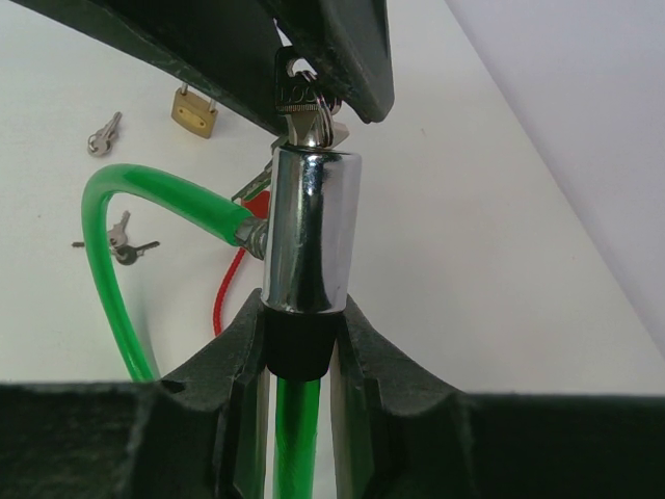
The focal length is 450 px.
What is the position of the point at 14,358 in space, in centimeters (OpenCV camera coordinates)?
(-19.3, 6.6, 25.8)

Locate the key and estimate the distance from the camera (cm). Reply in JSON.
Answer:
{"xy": [300, 96], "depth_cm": 10.2}

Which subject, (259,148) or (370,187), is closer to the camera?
(259,148)

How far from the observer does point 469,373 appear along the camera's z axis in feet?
1.302

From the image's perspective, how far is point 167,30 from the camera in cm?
7.8

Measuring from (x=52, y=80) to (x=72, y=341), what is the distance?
0.216 m

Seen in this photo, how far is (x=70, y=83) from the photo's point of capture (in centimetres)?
35.2

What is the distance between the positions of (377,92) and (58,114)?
333mm

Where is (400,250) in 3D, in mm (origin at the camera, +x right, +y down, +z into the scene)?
(63, 0, 424)

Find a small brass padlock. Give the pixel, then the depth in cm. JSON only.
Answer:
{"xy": [192, 110], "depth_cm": 36.3}

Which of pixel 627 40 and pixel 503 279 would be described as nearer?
pixel 503 279

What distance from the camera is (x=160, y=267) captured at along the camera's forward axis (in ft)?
1.048

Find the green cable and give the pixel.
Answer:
[108, 270]

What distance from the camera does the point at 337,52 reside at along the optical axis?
0.083 meters

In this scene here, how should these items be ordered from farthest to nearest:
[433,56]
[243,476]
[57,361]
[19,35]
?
[433,56]
[19,35]
[57,361]
[243,476]

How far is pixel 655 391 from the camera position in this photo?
1.611 feet

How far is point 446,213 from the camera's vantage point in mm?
473

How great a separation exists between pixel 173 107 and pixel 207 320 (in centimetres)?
18.4

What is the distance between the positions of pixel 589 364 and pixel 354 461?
46.3 cm

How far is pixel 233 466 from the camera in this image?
0.214 ft
